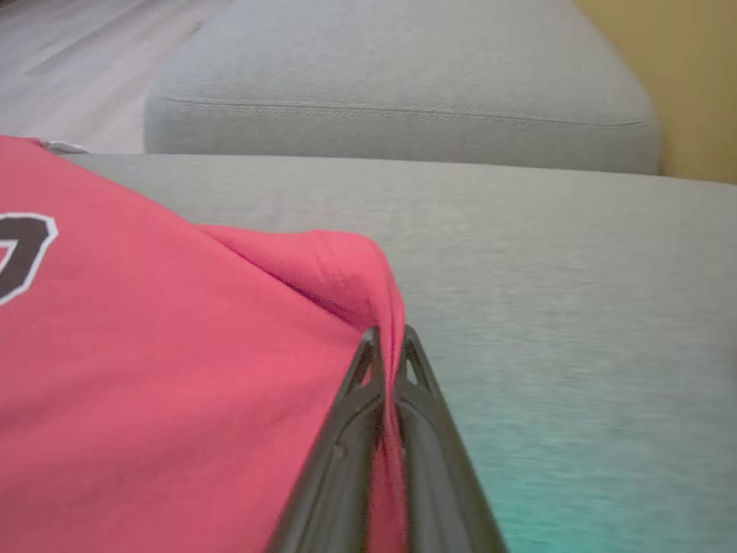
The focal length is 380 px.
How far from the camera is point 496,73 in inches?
14.23

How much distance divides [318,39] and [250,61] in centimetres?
7.2

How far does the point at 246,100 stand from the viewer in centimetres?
37.4

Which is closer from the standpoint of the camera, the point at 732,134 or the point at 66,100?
the point at 732,134

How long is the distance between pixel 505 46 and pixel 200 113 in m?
0.30

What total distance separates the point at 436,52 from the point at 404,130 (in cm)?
8.7

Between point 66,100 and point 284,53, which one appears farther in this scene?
point 66,100

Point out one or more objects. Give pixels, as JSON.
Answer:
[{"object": "garment", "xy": [123, 369]}]

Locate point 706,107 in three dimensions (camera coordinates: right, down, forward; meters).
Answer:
(0.336, -0.170, 0.363)

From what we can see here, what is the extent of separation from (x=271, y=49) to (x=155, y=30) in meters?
1.57

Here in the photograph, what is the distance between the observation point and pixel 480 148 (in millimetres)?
363

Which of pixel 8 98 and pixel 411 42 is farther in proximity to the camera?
pixel 8 98

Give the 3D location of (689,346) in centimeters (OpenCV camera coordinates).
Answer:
(11.0, 2.4, 12.2)

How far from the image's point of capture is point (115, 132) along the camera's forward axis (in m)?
1.02

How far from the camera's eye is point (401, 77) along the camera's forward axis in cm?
36.5

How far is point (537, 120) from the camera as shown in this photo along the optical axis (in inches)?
13.80

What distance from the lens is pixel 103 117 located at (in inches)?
42.43

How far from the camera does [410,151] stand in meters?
0.37
